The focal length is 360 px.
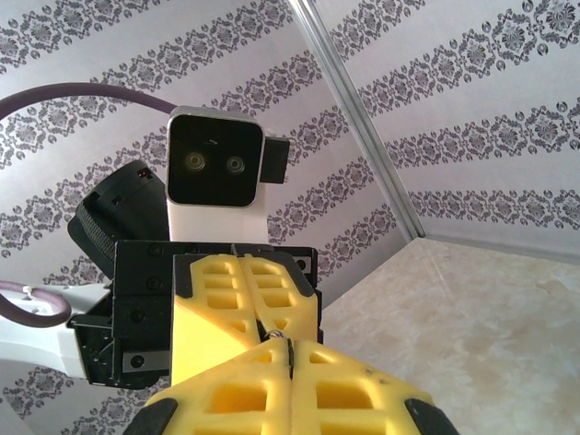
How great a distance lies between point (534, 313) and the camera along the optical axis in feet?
1.626

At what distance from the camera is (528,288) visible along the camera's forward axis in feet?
1.781

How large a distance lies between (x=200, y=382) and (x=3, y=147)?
2.522 feet

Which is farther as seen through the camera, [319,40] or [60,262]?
[319,40]

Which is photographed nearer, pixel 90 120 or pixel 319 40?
pixel 90 120

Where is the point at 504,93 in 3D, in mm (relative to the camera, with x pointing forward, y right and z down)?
(529, 315, -182)

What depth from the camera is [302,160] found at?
82.6 cm

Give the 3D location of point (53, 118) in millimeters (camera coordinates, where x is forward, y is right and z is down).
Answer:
(662, -433, -182)

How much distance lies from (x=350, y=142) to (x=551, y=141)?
1.395 feet

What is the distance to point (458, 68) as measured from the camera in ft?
1.877

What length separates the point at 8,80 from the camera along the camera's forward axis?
2.088ft

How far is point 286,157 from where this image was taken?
0.609 feet

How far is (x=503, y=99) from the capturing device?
0.536 m

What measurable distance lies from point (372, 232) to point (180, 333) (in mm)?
819

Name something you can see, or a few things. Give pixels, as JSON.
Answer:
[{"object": "ring", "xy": [278, 335]}]

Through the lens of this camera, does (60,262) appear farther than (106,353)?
Yes

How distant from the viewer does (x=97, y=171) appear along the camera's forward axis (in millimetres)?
691

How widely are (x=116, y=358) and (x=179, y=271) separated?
0.219ft
